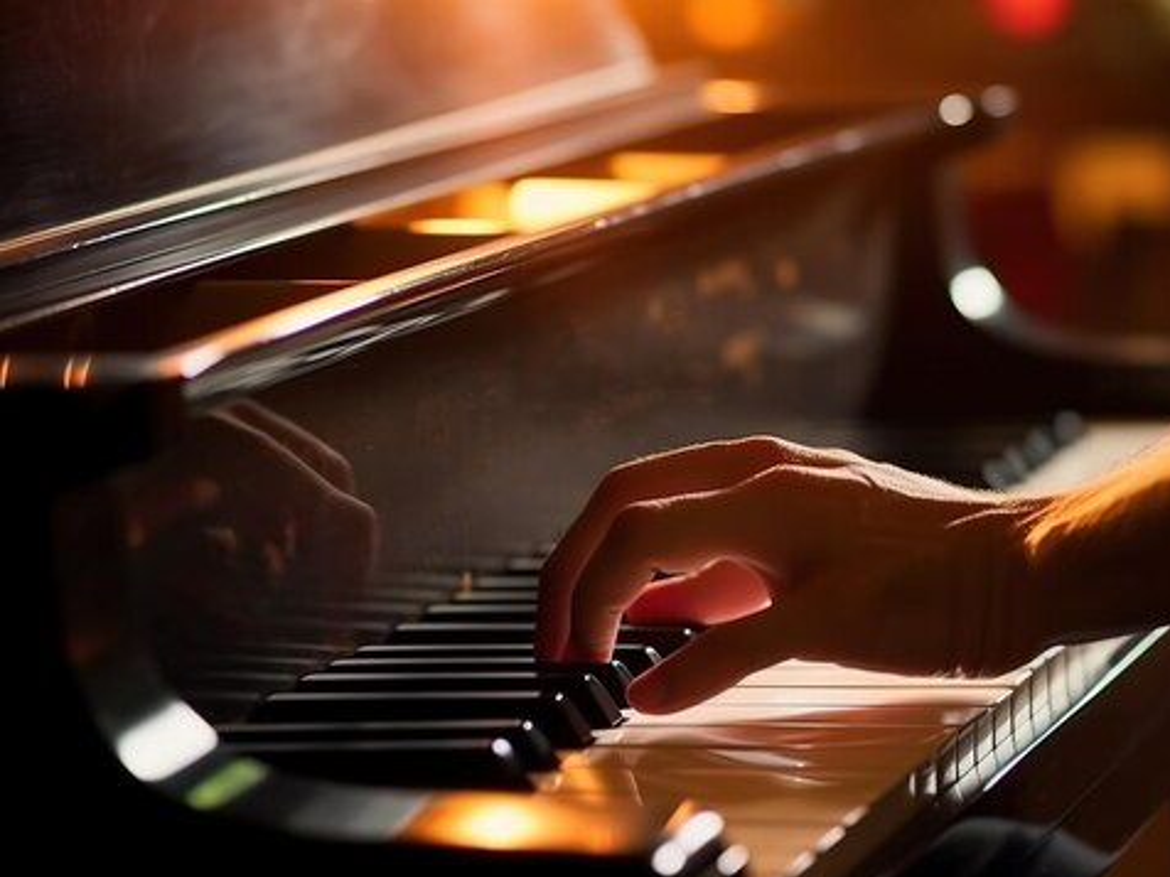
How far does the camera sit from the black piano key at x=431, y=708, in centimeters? 98.1 cm
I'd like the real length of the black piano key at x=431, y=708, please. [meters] 0.085 m
